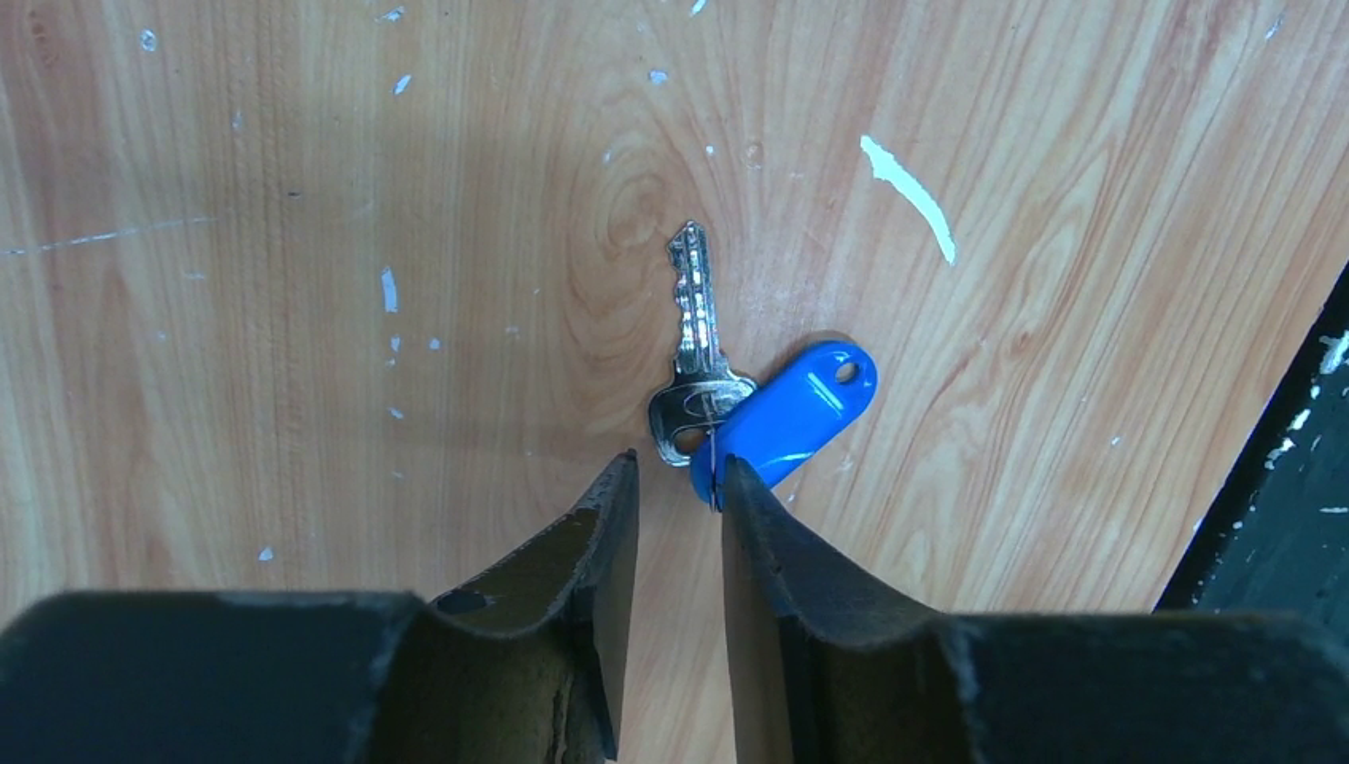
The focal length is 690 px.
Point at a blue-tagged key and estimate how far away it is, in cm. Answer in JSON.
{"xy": [807, 405], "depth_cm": 14.9}
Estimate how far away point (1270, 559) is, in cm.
19.5
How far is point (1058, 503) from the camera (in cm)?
17.7
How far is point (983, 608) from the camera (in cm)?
18.9
